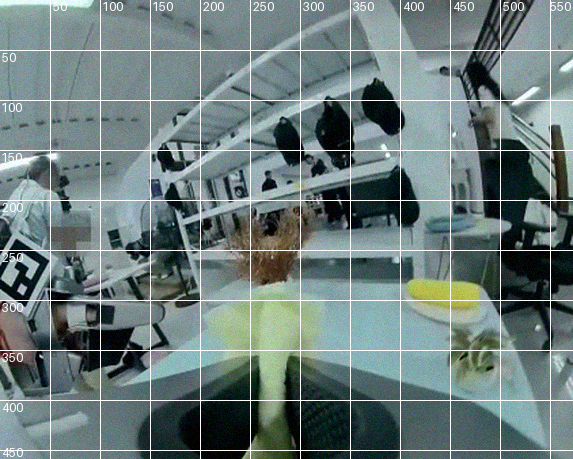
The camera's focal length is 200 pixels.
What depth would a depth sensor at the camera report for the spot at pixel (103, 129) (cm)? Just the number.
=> 237.9
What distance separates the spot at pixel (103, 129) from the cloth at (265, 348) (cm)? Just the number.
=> 397.0
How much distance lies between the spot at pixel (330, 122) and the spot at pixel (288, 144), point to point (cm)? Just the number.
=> 25.6
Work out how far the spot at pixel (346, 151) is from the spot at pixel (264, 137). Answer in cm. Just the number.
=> 69.8
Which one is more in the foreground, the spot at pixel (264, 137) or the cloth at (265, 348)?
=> cloth at (265, 348)
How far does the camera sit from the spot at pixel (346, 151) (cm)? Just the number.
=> 98.2
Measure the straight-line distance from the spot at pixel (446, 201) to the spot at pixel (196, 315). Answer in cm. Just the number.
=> 246.8
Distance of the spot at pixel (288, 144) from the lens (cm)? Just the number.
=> 108.8
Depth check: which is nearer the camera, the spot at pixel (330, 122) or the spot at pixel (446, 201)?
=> spot at pixel (330, 122)
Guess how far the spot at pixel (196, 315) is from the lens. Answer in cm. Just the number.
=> 203.0
